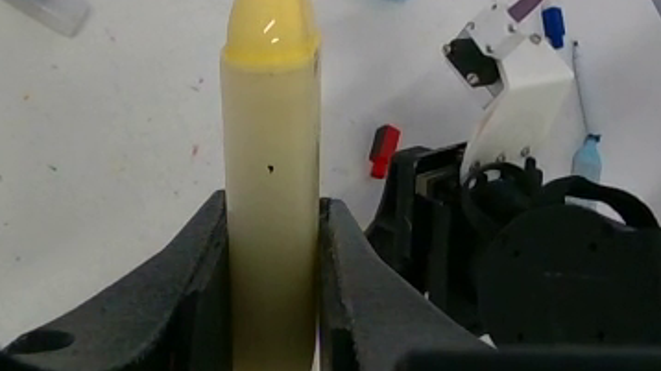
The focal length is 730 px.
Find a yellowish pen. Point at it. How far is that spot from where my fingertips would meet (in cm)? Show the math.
Where the fingertips would meet: at (282, 210), depth ≈ 14.9 cm
Yellowish pen: at (270, 65), depth ≈ 10.5 cm
Forward = object depth - fingertip depth = 10.5 - 14.9 = -4.4 cm
Right of the fingertips ≈ 0.0 cm
Down from the fingertips ≈ -2.6 cm
Distance = sqrt(forward^2 + right^2 + down^2) = sqrt((-4.4)^2 + 0.0^2 + (-2.6)^2) = 5.1 cm
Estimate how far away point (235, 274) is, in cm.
10.5
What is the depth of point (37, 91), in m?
0.368
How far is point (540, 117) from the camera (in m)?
0.339
